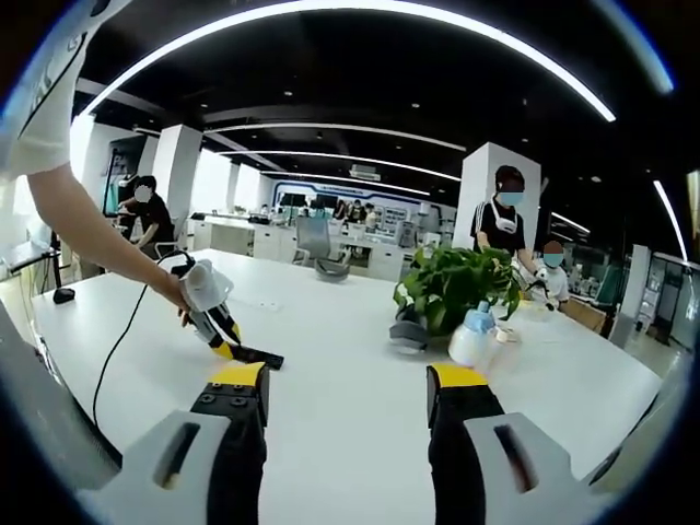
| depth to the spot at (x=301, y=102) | 3242 millimetres |
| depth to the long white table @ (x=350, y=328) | 638 millimetres |
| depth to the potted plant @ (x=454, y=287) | 532 millimetres |
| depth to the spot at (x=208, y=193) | 4797 millimetres |
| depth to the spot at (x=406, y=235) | 3425 millimetres |
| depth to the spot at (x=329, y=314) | 709 millimetres |
